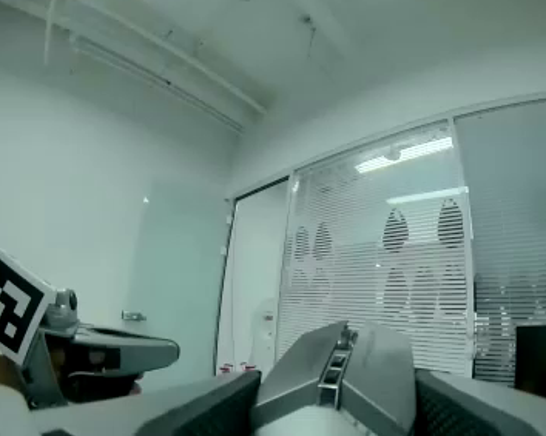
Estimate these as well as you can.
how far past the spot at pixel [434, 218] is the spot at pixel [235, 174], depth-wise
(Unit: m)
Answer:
1.66
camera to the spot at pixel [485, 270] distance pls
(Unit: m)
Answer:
0.71
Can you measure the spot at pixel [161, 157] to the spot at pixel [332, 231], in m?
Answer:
1.79
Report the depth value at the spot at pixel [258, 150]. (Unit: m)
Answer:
2.48
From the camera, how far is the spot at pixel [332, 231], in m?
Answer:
1.48
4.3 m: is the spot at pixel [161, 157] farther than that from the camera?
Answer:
Nope.
